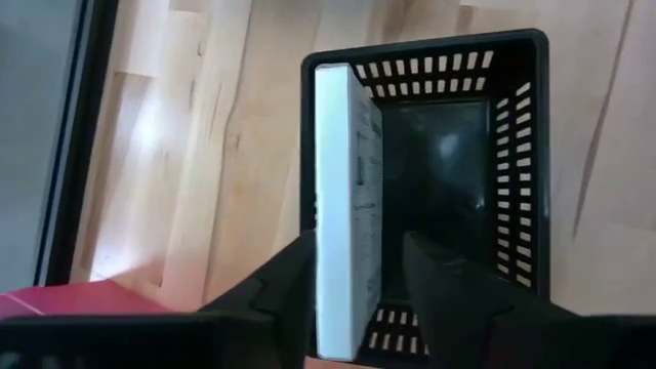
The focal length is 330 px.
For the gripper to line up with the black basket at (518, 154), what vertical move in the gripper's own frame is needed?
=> up by 1.5 centimetres
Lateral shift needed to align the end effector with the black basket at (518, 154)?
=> right by 8.3 centimetres
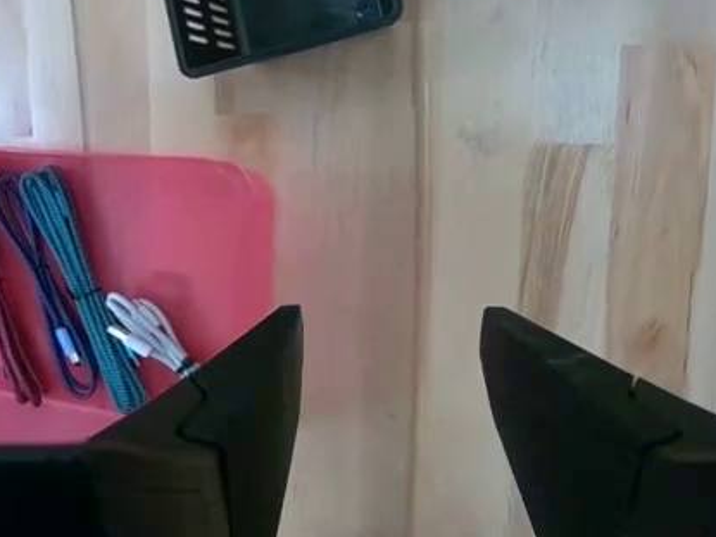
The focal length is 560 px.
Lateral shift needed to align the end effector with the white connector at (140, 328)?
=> left by 13.5 centimetres
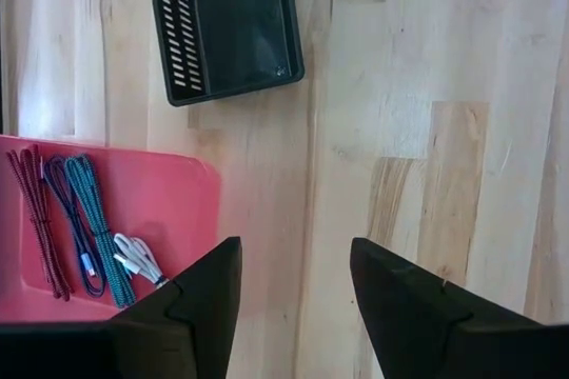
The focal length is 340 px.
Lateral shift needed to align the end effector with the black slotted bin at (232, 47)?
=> left by 4.2 centimetres
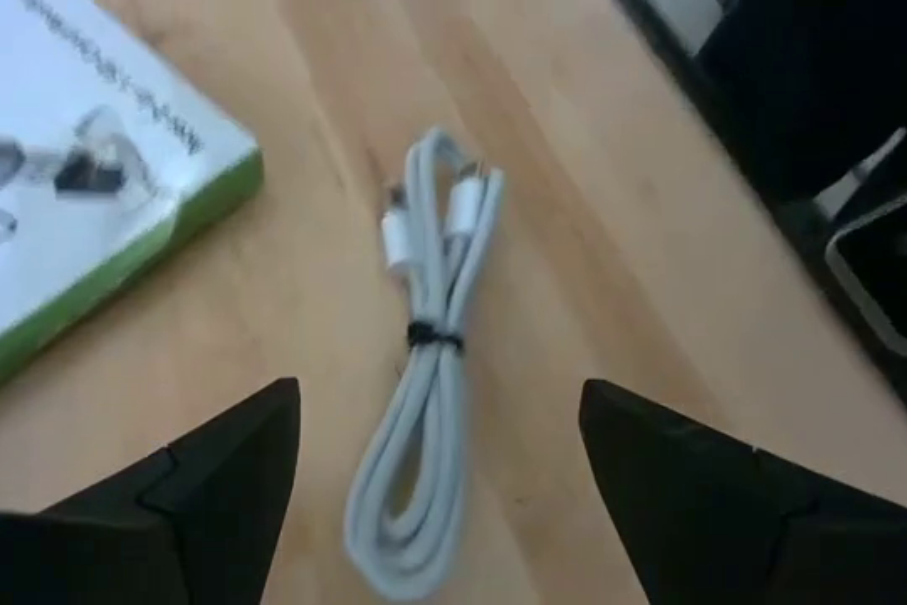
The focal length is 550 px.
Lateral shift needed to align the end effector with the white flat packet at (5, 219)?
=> left by 9.3 centimetres
